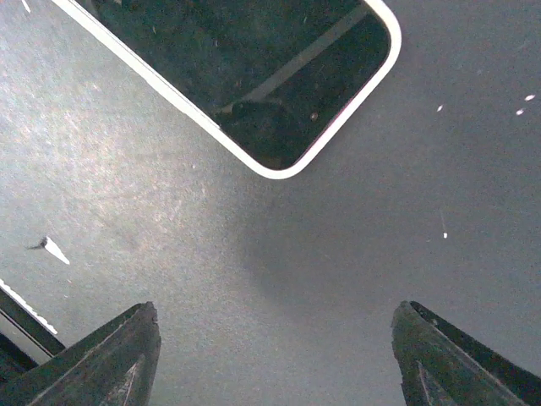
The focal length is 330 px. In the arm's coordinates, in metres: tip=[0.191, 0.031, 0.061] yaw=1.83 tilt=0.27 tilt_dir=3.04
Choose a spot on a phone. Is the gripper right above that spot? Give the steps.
Phone: pixel (271, 75)
Going straight down, the gripper lands at: (264, 255)
Error right in the picture ≈ 0.003 m
Error up in the picture ≈ 0.074 m
Picture right, in the arm's axes = (cos(yaw), sin(yaw)) = (cos(1.83), sin(1.83)) = (-0.256, 0.967)
Picture up, in the arm's axes = (-sin(yaw), cos(yaw)) = (-0.967, -0.256)
Move = error right · picture right + error up · picture up = 0.003 · (-0.256, 0.967) + 0.074 · (-0.967, -0.256) = (-0.072, -0.016) m
Goal = tip + move = (0.191, 0.031) + (-0.072, -0.016) = (0.119, 0.015) m
Distance to move = √((-0.072)² + (-0.016)²) = 0.074 m
Lined up (within 0.02 m)? 0.074 ≥ 0.02, so no
